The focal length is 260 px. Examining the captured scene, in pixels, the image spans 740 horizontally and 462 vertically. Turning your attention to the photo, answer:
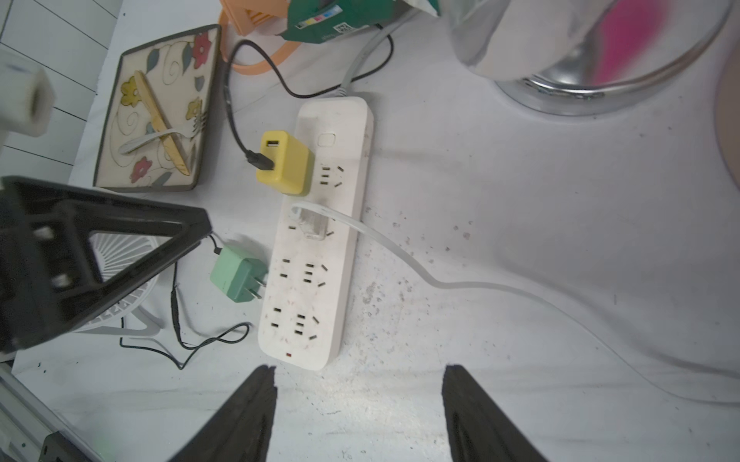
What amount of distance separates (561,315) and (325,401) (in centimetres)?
20.3

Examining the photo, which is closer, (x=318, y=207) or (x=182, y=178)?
(x=318, y=207)

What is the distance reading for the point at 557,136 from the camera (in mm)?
206

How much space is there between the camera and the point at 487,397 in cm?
7.7

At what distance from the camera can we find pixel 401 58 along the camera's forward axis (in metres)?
0.26

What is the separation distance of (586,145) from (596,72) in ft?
0.16

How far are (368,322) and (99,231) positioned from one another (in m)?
0.19

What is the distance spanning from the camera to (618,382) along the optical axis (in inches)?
6.77

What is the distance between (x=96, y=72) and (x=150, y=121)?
0.23 metres

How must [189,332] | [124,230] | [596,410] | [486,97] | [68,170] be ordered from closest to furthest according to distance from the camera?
[124,230]
[596,410]
[486,97]
[189,332]
[68,170]

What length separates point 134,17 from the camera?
0.44 metres

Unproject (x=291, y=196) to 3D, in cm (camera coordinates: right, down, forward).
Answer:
(-6.8, -3.0, 24.5)

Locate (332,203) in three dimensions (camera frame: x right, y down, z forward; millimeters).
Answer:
(-27, -22, 230)

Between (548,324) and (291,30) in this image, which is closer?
(548,324)

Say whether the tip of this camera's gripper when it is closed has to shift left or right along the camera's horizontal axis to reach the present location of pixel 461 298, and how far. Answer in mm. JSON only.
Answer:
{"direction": "right", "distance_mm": 79}

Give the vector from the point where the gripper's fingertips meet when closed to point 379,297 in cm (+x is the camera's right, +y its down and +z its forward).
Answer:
(1.4, 0.5, 13.8)

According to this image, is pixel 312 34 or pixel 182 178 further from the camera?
pixel 182 178

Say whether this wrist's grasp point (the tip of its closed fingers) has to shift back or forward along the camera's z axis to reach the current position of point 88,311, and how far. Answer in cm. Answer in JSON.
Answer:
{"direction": "forward", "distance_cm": 2.3}

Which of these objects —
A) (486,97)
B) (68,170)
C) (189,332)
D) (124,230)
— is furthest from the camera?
(68,170)

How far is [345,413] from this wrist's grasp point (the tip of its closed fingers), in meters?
0.17

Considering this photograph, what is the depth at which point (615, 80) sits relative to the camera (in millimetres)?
184

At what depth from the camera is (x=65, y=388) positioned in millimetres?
354

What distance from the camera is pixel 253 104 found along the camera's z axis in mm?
319

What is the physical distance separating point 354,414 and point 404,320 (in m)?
0.09

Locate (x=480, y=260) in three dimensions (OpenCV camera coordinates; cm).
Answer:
(9.6, 2.3, 21.1)

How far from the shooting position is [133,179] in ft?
1.15

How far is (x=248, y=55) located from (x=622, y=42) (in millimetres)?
373
